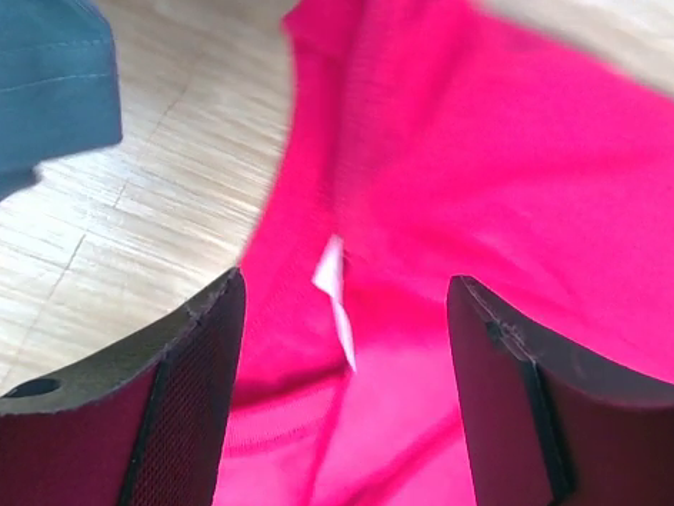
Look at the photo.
Operator: If you cut the photo in half but wanted to keep the part of the red t-shirt at [461, 143], which half would you throw away, left or right?
Robot: left
Operator: Swinging the camera to the right, is the red t-shirt at [461, 143] lost from view earlier or later than the middle of the current shot?
Robot: later
